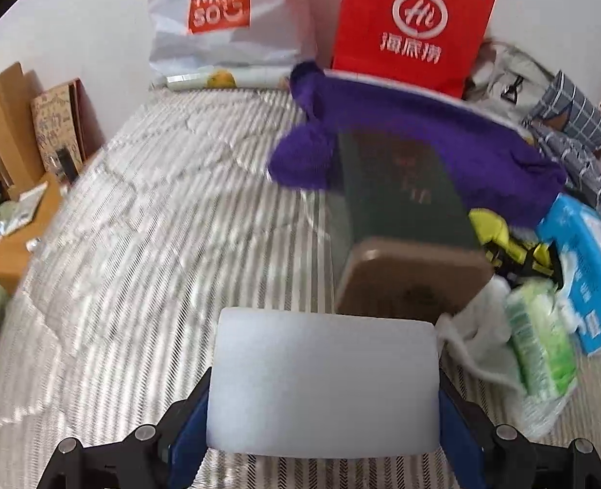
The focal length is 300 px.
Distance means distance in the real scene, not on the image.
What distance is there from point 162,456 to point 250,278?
0.14m

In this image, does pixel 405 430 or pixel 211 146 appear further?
pixel 211 146

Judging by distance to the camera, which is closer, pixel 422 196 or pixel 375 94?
pixel 422 196

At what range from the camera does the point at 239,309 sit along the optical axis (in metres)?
0.10

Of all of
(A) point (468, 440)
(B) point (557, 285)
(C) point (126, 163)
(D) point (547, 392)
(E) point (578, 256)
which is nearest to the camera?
(A) point (468, 440)

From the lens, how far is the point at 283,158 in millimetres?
237

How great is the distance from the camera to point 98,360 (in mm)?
143

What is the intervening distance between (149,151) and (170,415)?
28.9 cm

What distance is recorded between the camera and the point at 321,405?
0.08 m

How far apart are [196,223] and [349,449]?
19.0 centimetres

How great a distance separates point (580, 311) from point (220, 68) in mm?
517

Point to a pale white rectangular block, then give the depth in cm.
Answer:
(324, 383), 8.6 cm

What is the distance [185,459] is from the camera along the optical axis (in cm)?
6.2

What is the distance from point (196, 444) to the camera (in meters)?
0.07

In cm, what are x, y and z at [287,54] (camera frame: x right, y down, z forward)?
(-2.4, -28.1, 37.4)

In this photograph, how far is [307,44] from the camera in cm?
38.6

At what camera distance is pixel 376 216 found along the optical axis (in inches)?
5.62

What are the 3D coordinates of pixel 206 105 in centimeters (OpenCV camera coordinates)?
(-12.6, -18.8, 35.5)
